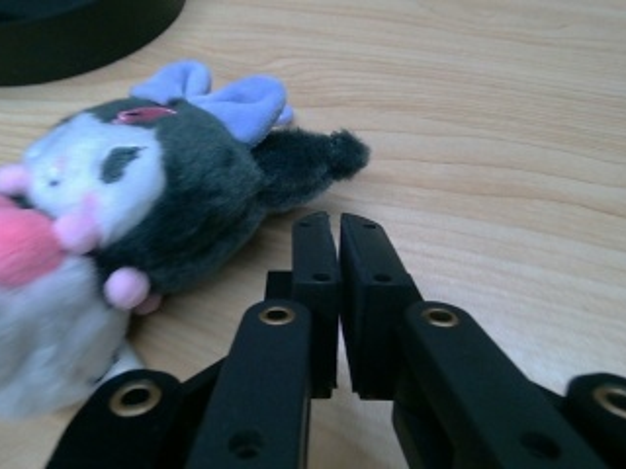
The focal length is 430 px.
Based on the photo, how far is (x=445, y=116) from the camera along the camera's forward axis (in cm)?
18.4

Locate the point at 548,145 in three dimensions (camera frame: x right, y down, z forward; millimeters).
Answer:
(95, -36, 174)

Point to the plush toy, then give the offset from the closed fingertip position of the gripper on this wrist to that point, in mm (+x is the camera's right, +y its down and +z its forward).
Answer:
(96,229), offset (-58, -8, -11)

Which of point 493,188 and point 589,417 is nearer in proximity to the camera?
point 589,417

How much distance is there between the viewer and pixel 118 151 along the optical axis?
10.6cm

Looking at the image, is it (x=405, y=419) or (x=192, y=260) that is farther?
(x=192, y=260)

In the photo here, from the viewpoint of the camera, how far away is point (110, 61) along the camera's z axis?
20.6cm

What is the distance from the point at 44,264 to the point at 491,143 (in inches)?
6.40

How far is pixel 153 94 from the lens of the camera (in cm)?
13.3

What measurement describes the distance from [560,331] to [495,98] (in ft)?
0.356

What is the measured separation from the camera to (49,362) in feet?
0.299

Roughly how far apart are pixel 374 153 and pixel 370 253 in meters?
0.094

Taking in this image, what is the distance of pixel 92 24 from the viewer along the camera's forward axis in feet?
0.622

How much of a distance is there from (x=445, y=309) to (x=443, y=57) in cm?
17.3

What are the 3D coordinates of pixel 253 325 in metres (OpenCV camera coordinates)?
(-0.010, 0.015, 0.068)

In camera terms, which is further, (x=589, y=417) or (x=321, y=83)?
(x=321, y=83)

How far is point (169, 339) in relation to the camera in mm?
128

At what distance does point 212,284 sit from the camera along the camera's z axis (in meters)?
0.139
